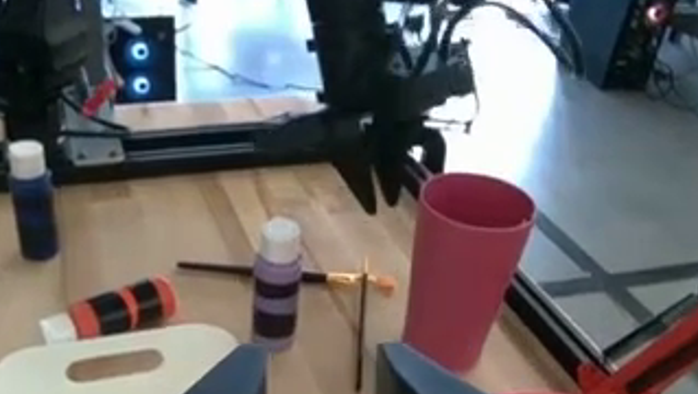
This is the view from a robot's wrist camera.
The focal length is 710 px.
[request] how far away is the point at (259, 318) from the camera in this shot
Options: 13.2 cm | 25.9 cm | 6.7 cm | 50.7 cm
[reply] 50.7 cm
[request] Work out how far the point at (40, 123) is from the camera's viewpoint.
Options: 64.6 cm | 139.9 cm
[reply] 64.6 cm
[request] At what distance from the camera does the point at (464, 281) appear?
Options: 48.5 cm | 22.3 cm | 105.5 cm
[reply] 48.5 cm
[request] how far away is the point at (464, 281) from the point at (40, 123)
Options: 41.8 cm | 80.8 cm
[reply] 41.8 cm
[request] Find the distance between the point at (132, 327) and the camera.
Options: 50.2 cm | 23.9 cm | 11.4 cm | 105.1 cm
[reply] 50.2 cm
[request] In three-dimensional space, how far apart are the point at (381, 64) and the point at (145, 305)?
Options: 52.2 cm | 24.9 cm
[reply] 24.9 cm
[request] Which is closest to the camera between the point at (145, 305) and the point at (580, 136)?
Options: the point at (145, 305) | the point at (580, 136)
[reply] the point at (145, 305)
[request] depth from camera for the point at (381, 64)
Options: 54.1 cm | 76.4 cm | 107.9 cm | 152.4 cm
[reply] 54.1 cm
